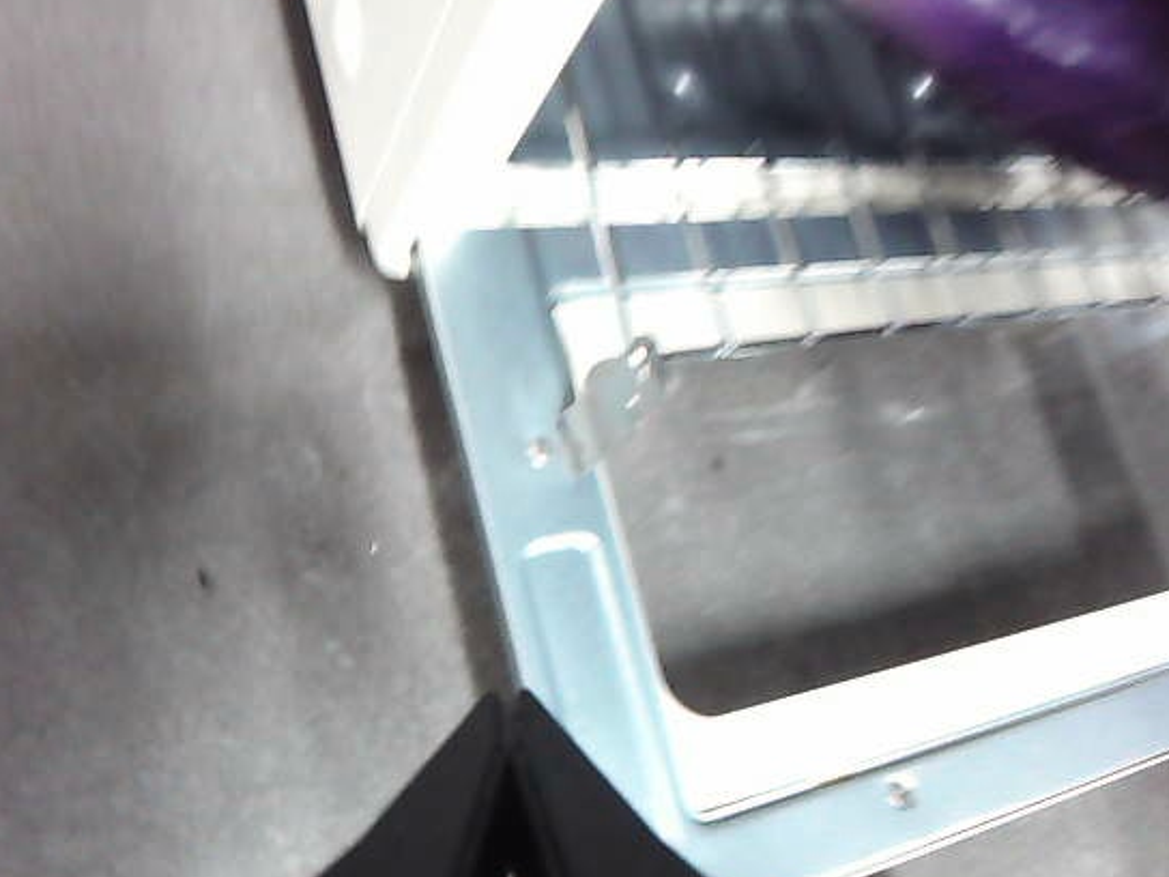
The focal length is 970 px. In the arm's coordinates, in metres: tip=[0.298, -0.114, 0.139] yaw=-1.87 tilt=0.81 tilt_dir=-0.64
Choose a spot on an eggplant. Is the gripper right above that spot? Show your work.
Eggplant: at (1032, 54)
Going straight down, the gripper lands at: (351, 797)
Error right in the picture ≈ 0.149 m
Error up in the picture ≈ 0.178 m
Picture right, in the arm's axes = (cos(yaw), sin(yaw)) = (cos(-1.87), sin(-1.87)) = (-0.295, -0.956)
Picture up, in the arm's axes = (-sin(yaw), cos(yaw)) = (0.956, -0.295)
Move = error right · picture right + error up · picture up = 0.149 · (-0.295, -0.956) + 0.178 · (0.956, -0.295) = (0.126, -0.195) m
New position = tip + move = (0.298, -0.114) + (0.126, -0.195) = (0.424, -0.309) m
Distance to move = √(0.126² + (-0.195)²) = 0.232 m
Lined up (within 0.02 m)? 0.232 ≥ 0.02, so no
